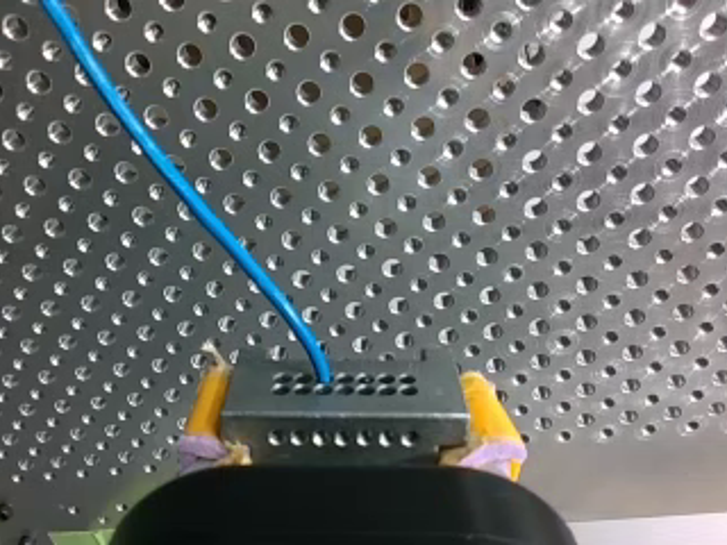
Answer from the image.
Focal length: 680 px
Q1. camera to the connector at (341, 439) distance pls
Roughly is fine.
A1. About 12 centimeters

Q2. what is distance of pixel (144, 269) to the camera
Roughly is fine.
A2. About 30 centimeters

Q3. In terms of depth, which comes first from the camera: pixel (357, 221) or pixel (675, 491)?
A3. Pixel (357, 221)

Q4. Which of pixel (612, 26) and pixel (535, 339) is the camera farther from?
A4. Pixel (535, 339)

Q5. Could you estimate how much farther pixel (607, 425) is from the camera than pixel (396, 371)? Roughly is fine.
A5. About 21 centimeters

